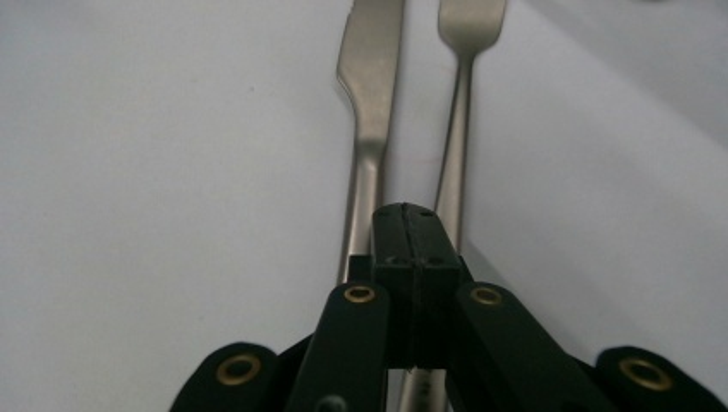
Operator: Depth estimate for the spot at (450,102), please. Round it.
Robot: About 13 centimetres
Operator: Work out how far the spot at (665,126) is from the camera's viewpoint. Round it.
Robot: About 12 centimetres
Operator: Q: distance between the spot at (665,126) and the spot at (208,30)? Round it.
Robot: About 17 centimetres
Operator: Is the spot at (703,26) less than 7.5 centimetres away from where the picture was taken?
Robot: Nope
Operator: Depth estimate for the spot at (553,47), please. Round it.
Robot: About 13 centimetres
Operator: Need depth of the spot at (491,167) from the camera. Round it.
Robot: About 12 centimetres
